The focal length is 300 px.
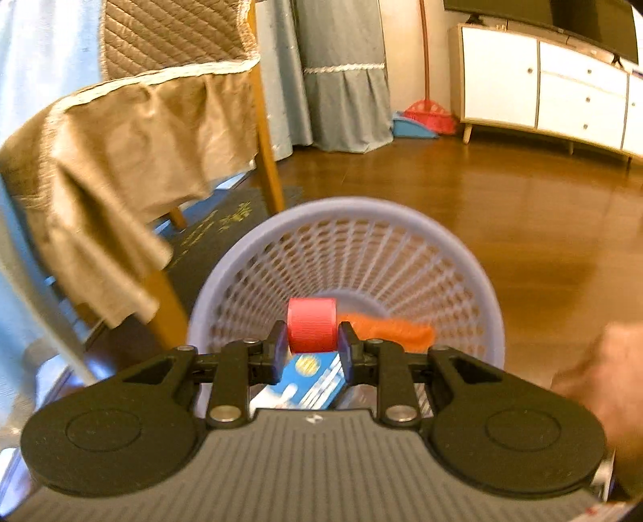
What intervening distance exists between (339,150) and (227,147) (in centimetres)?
91.2

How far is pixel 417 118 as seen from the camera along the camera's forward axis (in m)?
1.295

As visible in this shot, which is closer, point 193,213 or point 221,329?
point 221,329

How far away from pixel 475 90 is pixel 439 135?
31.9 cm

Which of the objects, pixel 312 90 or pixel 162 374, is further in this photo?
pixel 312 90

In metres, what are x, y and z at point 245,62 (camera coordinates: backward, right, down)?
(-0.412, -0.117, -0.319)

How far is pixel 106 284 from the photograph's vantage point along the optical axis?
0.243 meters

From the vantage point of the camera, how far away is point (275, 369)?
0.309 ft

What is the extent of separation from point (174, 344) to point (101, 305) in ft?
0.423

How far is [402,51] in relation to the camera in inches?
46.36

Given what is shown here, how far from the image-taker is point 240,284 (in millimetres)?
230

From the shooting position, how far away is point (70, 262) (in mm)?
217

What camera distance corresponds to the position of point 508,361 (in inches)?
14.72

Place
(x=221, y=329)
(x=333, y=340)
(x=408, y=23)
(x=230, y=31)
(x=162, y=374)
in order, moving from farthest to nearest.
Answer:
(x=408, y=23) → (x=230, y=31) → (x=221, y=329) → (x=333, y=340) → (x=162, y=374)

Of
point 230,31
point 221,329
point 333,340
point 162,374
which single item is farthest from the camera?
point 230,31

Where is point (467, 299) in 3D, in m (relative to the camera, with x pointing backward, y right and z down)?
(-0.219, 0.123, 0.036)

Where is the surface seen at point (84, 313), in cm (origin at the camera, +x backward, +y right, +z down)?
(-49.3, -50.1, 12.8)

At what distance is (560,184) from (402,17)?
3.490 feet

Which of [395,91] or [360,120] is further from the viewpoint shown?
[395,91]

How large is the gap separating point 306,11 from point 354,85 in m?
0.378

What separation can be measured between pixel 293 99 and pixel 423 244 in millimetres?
1111

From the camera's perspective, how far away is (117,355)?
46.1cm

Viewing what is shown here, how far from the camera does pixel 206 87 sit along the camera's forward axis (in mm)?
325
